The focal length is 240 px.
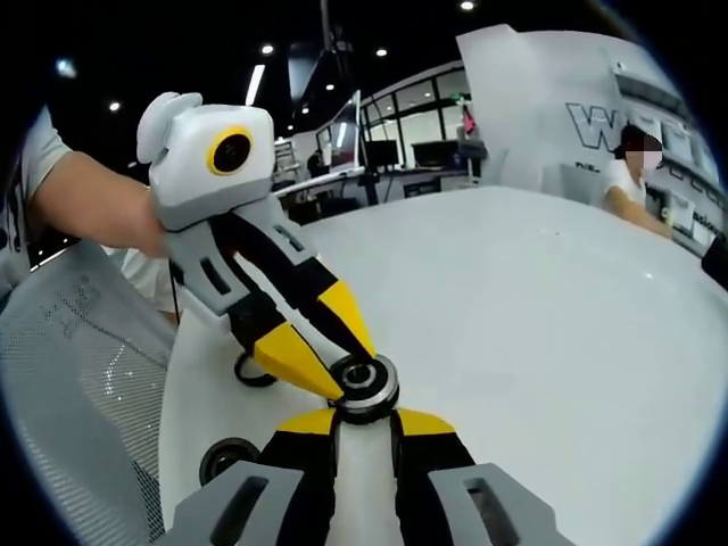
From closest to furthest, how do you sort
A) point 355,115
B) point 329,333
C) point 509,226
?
point 329,333
point 509,226
point 355,115

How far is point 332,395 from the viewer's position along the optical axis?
10.8 cm

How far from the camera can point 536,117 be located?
1.115m

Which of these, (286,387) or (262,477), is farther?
(286,387)

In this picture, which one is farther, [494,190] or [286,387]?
[494,190]

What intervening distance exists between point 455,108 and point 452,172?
1.347 metres

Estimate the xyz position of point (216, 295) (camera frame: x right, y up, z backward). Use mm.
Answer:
(-71, -3, -99)

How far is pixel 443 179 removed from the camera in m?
1.855

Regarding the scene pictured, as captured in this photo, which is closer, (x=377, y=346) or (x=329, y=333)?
(x=329, y=333)

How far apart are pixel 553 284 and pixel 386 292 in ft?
0.571

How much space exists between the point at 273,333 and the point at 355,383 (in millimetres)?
49

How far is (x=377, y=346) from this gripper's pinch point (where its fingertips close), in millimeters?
47

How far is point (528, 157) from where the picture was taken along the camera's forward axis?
134.8cm

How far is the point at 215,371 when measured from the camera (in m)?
0.162

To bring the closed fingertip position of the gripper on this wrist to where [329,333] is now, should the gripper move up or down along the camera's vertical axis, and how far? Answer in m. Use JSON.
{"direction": "up", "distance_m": 0.036}

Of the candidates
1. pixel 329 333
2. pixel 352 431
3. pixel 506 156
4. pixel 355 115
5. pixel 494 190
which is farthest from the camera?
pixel 506 156

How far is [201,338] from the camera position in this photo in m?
0.205

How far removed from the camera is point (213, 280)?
0.342 ft

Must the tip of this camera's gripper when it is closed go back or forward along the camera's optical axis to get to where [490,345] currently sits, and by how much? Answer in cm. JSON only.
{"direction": "forward", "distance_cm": 2.1}

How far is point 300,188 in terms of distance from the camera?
0.556 m

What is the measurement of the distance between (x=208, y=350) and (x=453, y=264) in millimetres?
269

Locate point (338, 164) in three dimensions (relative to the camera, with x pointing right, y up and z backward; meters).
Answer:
(-0.090, 0.402, -0.696)

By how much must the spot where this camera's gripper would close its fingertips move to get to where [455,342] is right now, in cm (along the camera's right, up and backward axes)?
(5.8, 2.4, -3.1)

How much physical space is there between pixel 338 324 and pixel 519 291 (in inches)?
6.71

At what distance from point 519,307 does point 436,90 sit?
3.482 m

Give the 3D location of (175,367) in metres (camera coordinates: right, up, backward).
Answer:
(-0.182, -0.075, -0.167)

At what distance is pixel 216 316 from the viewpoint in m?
0.097
